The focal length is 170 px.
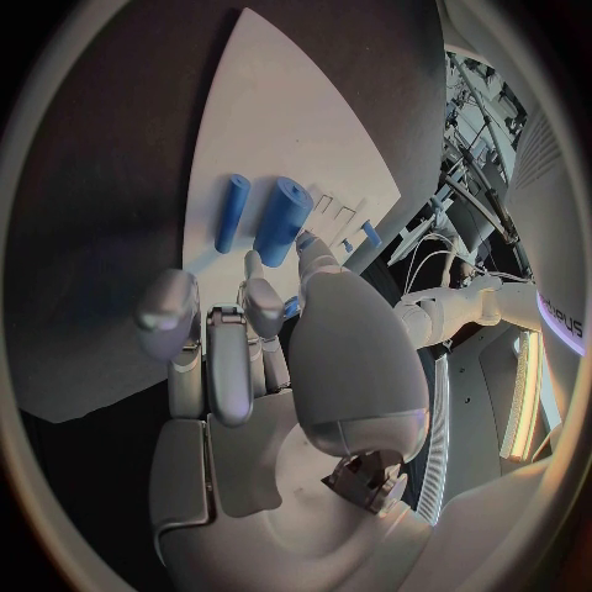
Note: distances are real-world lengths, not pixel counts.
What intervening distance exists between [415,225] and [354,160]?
1677 mm

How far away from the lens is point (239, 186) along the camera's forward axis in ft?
0.300

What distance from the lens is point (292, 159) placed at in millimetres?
112

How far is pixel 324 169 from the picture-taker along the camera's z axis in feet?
0.449

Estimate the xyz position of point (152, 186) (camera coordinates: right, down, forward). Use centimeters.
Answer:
(-8.3, -5.2, 7.0)

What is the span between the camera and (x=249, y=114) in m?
0.071

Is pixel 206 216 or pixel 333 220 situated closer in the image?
pixel 206 216

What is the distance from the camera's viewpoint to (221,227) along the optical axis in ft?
0.361

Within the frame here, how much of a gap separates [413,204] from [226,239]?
1.856 feet

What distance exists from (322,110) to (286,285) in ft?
0.771

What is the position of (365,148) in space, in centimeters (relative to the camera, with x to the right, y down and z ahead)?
(7.9, -12.5, 13.9)

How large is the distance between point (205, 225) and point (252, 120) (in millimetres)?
69

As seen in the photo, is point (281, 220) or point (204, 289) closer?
point (281, 220)

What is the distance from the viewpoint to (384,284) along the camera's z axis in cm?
217.0

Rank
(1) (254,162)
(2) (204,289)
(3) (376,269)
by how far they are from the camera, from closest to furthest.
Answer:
(1) (254,162)
(2) (204,289)
(3) (376,269)

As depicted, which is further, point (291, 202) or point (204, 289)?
point (204, 289)

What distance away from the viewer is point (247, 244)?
15.9cm

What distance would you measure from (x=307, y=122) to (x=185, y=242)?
116 millimetres

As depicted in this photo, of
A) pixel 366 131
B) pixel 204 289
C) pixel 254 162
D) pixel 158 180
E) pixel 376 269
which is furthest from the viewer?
pixel 376 269

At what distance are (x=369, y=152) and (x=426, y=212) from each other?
1669 millimetres

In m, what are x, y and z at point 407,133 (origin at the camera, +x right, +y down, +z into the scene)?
(0.157, -0.175, 0.150)

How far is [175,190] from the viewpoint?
0.082 meters

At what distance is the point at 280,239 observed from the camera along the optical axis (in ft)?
0.419
